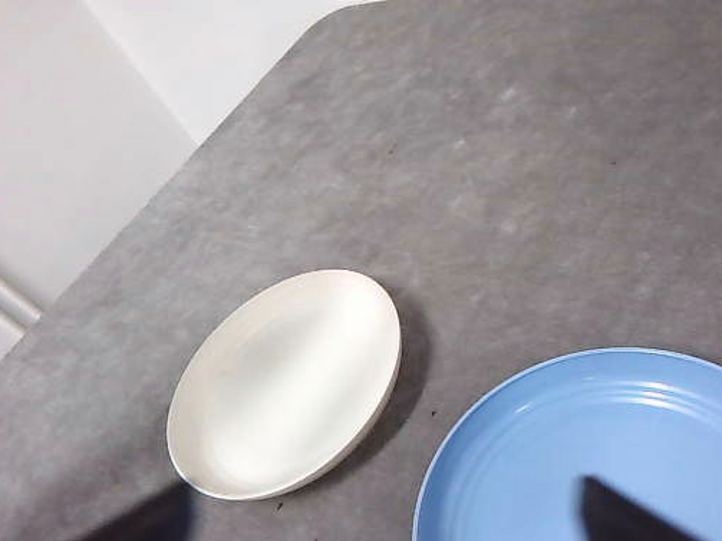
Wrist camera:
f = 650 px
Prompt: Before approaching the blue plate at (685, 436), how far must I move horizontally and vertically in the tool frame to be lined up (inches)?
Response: 6.1 right and 3.8 down

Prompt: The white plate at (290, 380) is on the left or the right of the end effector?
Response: left

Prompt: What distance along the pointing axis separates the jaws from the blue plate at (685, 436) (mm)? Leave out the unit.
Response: 193

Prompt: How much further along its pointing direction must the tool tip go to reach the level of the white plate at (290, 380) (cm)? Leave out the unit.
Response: 35.3

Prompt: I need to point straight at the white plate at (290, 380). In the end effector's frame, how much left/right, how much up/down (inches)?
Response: 2.9 left and 5.4 down

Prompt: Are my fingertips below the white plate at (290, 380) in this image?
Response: yes

